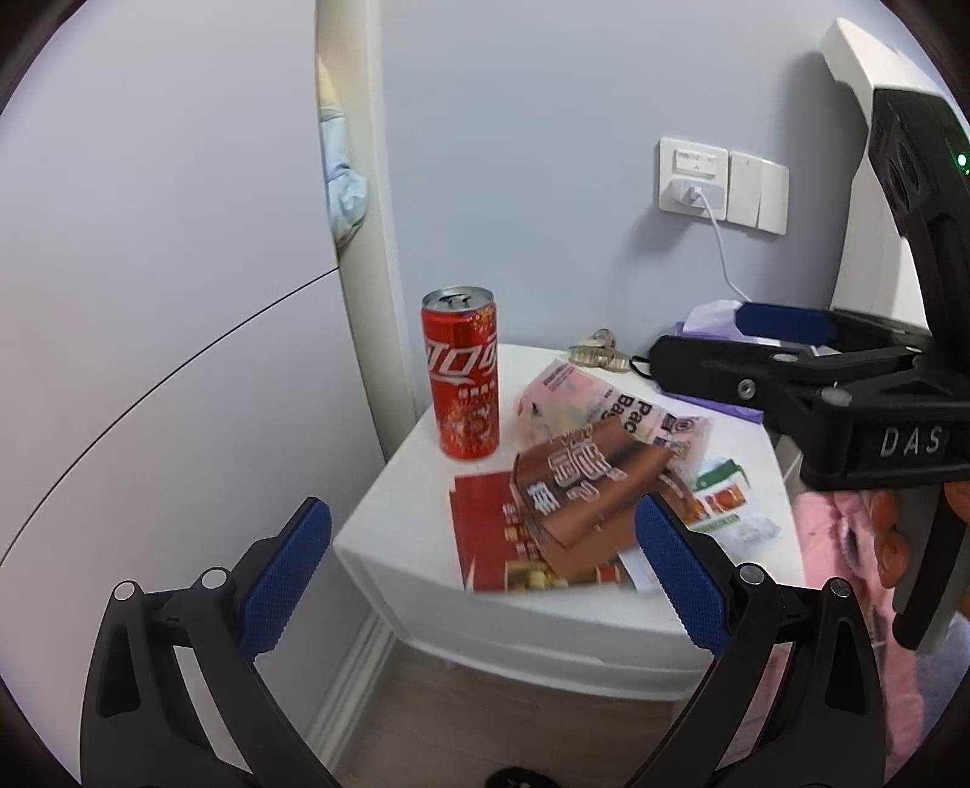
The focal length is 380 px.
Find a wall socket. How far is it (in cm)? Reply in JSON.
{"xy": [696, 171], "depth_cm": 31.7}
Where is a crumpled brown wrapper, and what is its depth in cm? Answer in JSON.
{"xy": [581, 491], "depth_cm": 28.2}
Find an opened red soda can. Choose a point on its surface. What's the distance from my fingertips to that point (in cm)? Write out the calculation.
Where the fingertips would meet: pixel (481, 494), depth ~ 13.1 cm
Opened red soda can: pixel (462, 376), depth ~ 28.5 cm
Ahead = object depth - fingertip depth = 28.5 - 13.1 = 15.4 cm
Right of the fingertips ~ -1.5 cm
Down from the fingertips ~ -5.0 cm
Straight-line distance = sqrt(ahead**2 + right**2 + down**2) = sqrt(15.4**2 + (-1.5)**2 + (-5.0)**2) = 16.3 cm
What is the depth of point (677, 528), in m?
0.09
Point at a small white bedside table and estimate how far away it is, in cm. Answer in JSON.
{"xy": [388, 534], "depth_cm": 27.1}
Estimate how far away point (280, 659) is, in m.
0.35
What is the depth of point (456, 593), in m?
0.24
